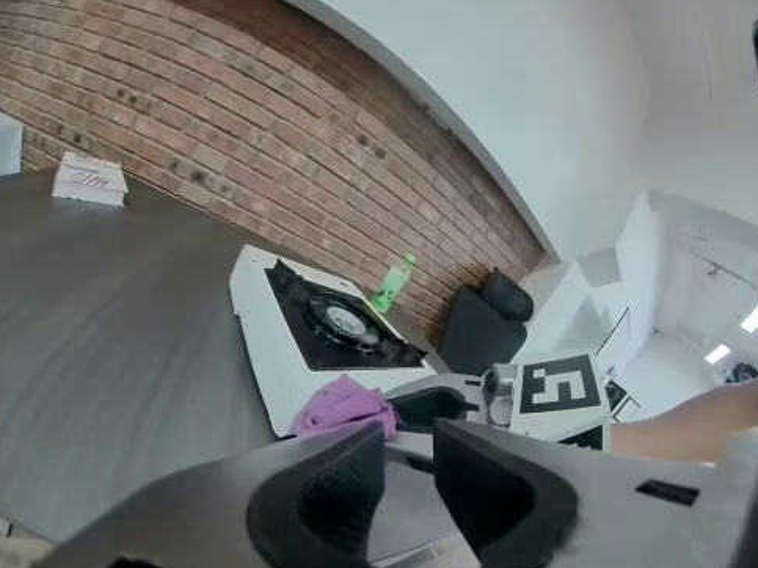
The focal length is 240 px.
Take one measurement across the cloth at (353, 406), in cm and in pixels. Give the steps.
True size ≈ 7.6 cm
Endpoints: (305, 405), (395, 408)
Size in the image = sqrt((395 - 305)^2 + (408 - 405)^2) = 90 px
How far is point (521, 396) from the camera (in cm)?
15.1
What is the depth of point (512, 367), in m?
0.183
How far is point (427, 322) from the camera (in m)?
1.157
